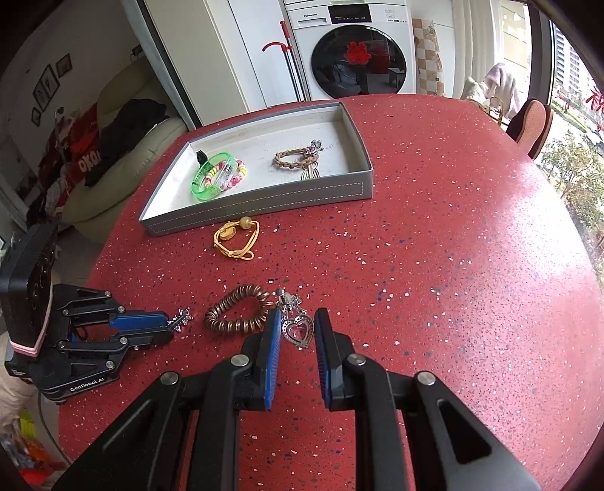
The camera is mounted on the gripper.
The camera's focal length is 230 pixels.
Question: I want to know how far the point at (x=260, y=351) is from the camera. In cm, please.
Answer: 8.4 cm

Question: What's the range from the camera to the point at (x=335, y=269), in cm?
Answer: 19.4 cm

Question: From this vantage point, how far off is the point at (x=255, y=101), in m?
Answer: 0.990 m

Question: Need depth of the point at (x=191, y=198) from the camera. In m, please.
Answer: 0.305 m

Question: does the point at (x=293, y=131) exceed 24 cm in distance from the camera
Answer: Yes

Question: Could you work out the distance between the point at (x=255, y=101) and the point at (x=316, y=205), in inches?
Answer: 42.9 in

